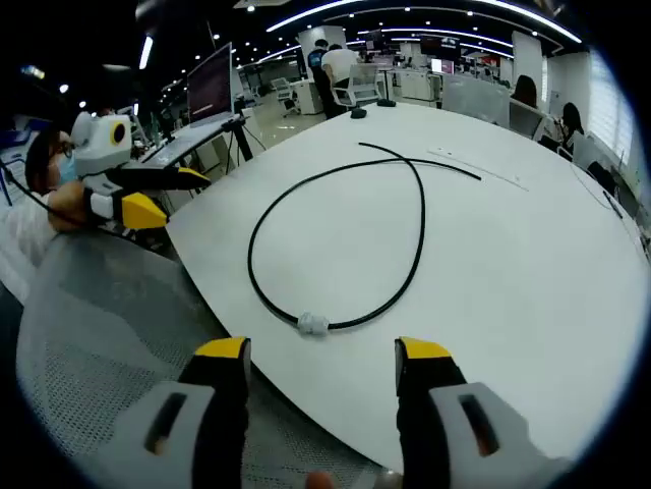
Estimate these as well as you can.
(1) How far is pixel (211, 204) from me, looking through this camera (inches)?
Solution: 18.2 inches
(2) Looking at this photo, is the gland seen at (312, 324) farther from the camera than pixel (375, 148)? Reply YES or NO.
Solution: NO
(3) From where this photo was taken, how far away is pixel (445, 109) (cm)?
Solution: 94.7 centimetres
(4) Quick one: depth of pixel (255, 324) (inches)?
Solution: 9.4 inches
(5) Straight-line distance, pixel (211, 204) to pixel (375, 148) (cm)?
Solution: 44.1 centimetres
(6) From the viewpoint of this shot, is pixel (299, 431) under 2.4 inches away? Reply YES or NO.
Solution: NO
